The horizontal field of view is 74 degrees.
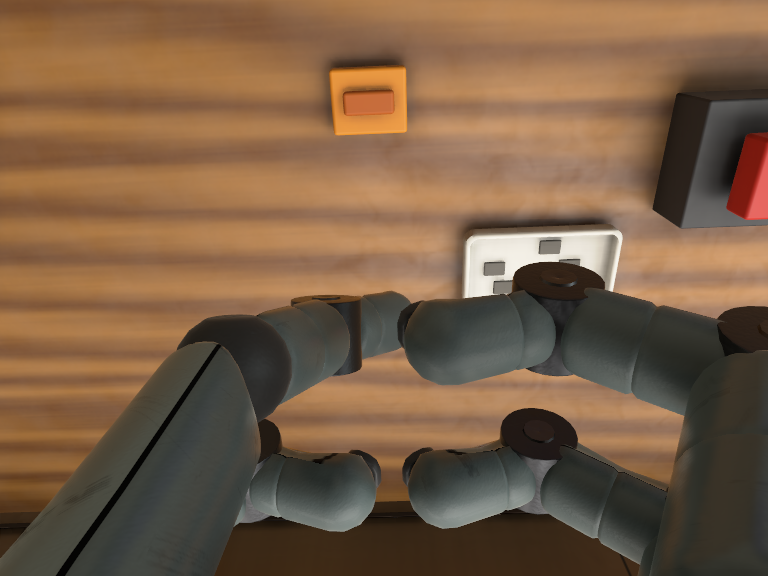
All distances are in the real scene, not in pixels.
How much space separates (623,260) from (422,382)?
23.6cm

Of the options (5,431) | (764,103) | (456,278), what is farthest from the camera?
(5,431)

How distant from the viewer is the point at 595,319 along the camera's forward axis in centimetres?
8.4

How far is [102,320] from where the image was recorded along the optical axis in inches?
20.17

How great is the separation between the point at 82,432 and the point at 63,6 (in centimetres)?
43.8

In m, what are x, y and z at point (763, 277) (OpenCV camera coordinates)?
(0.367, -0.010, 0.491)

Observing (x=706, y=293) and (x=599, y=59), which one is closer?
(x=599, y=59)

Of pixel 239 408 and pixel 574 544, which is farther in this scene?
pixel 574 544

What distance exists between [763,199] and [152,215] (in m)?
0.491

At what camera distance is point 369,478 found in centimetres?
10.6

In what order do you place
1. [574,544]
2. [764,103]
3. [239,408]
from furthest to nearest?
1. [574,544]
2. [764,103]
3. [239,408]

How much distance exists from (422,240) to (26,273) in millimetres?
382

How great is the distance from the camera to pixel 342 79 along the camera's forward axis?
393mm

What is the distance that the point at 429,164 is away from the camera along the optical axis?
1.446 feet

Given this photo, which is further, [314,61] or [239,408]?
[314,61]

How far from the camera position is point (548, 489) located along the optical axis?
0.337ft

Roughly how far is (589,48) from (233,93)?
28.6 cm

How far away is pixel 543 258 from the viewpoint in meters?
0.476

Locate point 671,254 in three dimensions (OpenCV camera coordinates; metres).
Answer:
(0.272, -0.032, 0.480)

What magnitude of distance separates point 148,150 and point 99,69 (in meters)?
0.069

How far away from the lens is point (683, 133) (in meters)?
0.405

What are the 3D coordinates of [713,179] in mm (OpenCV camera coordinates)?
(257, -85, 396)

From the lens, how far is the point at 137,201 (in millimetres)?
456
